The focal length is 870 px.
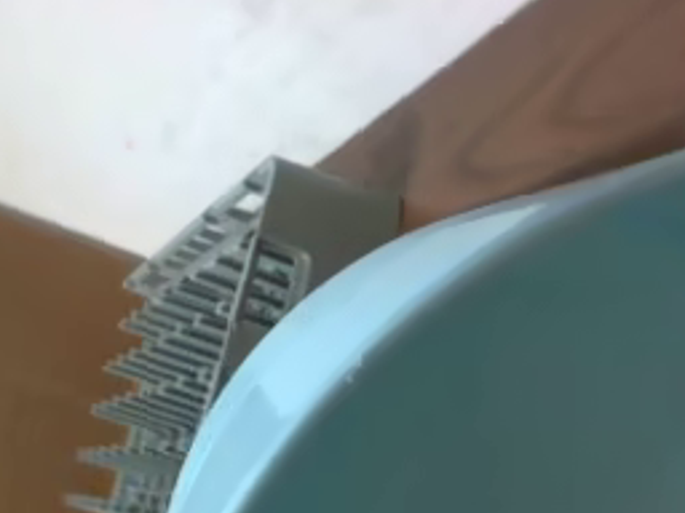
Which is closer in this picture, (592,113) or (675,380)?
(675,380)

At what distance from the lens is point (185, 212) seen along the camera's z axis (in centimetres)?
104.0

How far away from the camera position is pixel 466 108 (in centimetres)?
63.1

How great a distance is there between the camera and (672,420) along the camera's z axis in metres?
0.129

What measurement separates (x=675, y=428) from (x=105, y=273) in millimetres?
1110

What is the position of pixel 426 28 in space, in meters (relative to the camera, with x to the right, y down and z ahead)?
(0.054, -0.159, 0.652)

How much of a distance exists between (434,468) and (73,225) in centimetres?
111.2

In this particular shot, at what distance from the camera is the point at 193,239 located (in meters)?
0.803

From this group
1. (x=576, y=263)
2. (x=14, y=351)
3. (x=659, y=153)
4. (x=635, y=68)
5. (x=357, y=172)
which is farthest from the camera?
(x=14, y=351)

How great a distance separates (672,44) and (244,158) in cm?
48.8

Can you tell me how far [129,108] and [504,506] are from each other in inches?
30.09

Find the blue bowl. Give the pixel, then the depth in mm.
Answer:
(630, 468), 130 mm

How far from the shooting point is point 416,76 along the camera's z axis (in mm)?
704

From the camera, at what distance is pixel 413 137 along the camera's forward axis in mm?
691

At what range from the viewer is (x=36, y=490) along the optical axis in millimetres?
1062

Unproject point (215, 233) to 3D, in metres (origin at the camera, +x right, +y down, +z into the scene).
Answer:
(-0.113, -0.020, 0.771)

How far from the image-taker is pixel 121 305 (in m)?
1.171

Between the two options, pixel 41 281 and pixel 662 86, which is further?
pixel 41 281
